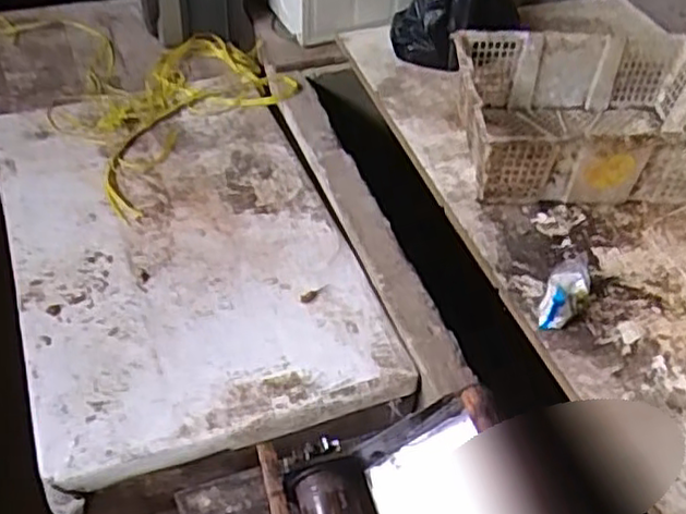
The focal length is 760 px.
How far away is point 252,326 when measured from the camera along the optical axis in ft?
3.76

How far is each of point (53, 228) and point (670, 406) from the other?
1.00 meters

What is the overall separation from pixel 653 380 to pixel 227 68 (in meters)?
1.06

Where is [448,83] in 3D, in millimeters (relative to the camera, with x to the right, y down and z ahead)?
(222, -365, 1597)

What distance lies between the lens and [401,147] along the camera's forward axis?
1411mm

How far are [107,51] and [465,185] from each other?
809mm

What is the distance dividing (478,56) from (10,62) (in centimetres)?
95.7

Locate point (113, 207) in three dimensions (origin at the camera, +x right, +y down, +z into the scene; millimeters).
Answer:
(-396, -85, 1315)

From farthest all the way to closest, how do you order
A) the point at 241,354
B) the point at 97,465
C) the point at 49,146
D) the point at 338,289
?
the point at 49,146
the point at 338,289
the point at 241,354
the point at 97,465

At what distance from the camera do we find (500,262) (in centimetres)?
124.1

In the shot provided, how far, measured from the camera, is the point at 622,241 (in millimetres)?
1300

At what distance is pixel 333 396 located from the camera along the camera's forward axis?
106.9 centimetres

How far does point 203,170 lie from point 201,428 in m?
0.55

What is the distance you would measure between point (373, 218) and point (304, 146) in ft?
0.76

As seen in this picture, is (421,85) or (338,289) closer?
(338,289)

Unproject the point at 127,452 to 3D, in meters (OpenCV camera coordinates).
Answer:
(-0.286, 0.259, 0.998)

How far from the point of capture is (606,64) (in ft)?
5.00

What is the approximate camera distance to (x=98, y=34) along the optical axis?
1.61m

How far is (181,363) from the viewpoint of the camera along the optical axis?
108.8 centimetres

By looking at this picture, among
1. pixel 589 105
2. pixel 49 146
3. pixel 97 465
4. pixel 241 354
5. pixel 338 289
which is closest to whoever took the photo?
pixel 97 465

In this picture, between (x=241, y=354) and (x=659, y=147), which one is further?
(x=659, y=147)

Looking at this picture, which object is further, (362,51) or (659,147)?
(362,51)

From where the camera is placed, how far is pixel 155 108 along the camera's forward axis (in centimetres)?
148.2
